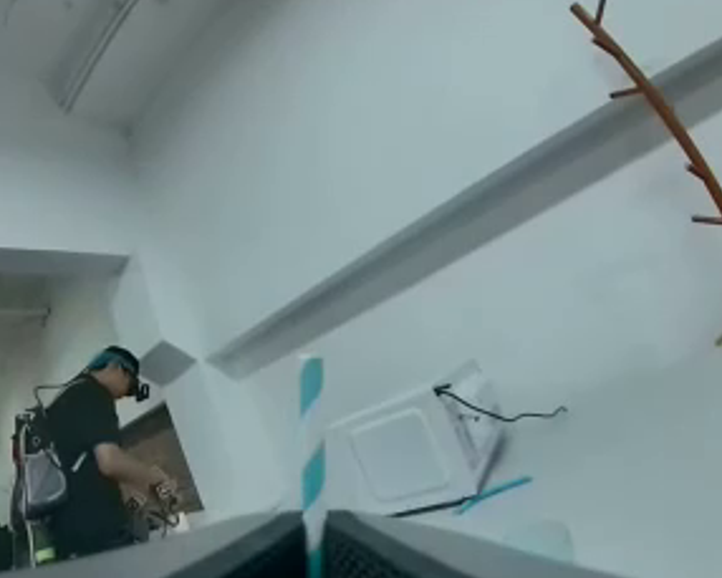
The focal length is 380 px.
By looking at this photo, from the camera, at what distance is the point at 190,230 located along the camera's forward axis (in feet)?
5.909

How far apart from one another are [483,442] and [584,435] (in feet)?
0.776

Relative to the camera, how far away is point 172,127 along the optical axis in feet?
6.285

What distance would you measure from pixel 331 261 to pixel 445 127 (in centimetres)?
60.9

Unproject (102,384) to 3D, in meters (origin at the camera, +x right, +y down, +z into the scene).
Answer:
(-0.948, 0.344, 1.176)

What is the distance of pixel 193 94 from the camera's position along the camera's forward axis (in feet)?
6.064

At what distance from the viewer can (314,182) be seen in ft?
4.781

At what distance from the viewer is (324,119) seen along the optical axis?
4.746 feet

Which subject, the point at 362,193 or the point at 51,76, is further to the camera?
the point at 51,76

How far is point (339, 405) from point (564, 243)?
1043 millimetres

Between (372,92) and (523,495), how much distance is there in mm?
1346

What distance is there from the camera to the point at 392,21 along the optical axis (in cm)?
131.5

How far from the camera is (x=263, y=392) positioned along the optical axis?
5.749ft

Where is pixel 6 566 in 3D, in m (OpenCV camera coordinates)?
(-3.582, 2.819, 2.288)

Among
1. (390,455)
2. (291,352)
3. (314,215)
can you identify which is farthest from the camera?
(291,352)

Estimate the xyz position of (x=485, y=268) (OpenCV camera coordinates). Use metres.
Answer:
(0.426, -0.072, 1.290)

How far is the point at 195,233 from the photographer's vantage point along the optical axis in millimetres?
1784

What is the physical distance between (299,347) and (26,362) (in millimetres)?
3774

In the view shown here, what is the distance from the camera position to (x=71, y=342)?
2.584 m

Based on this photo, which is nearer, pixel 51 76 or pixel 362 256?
pixel 362 256

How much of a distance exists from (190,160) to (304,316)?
3.406 ft

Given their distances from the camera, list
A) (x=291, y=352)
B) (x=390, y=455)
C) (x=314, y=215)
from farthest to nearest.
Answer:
1. (x=291, y=352)
2. (x=314, y=215)
3. (x=390, y=455)

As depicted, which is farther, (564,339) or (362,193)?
(362,193)
